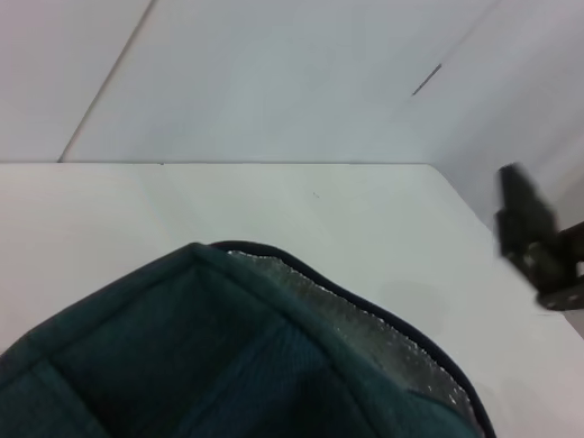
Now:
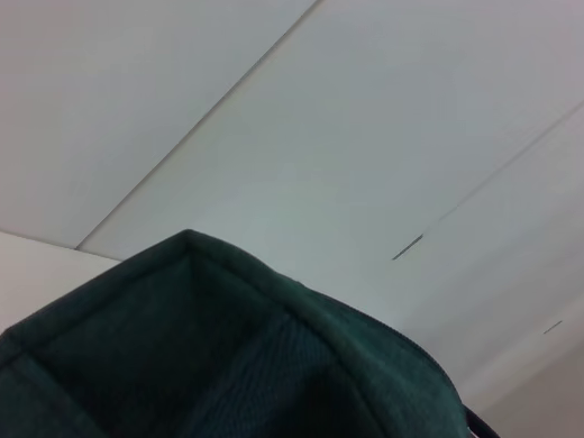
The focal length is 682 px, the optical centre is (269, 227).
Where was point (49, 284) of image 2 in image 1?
[41, 209]
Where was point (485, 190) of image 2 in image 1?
[509, 4]
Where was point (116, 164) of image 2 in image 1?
[76, 76]
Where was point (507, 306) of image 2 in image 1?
[555, 111]
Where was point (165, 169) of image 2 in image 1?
[132, 68]
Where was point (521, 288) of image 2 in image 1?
[569, 91]
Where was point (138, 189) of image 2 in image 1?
[110, 94]
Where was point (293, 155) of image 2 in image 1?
[273, 22]
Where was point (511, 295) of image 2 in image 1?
[558, 101]
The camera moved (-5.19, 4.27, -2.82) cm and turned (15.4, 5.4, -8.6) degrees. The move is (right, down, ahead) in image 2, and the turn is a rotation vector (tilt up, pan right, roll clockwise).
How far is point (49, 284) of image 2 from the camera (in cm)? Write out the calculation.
Match in image 1: (41, 209)
Lens distortion: small
Without the rotation = (41, 209) rotated by (-15.4, -5.4, 8.6) degrees = (-48, 356)
Parallax in x = -48 - 49 = -97 px
Pixels from centre = -48 - 269 = -317 px
Depth = (focal length * move right - pixels from centre * move ahead) / parallax = (682 * (-5.19) - (-317) * (-2.82)) / (-97) = (-3539.58 - 893.94) / (-97) = -4433.52 / (-97) = 45.7 cm
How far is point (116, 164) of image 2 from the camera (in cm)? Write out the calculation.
Match in image 1: (76, 76)
Lens distortion: small
Without the rotation = (76, 76) rotated by (-15.4, -5.4, 8.6) degrees = (22, 228)
Parallax in x = 22 - 116 = -94 px
Pixels from centre = 22 - 269 = -247 px
Depth = (focal length * move right - pixels from centre * move ahead) / parallax = (682 * (-5.19) - (-247) * (-2.82)) / (-94) = (-3539.58 - 696.54) / (-94) = -4236.12 / (-94) = 45.1 cm
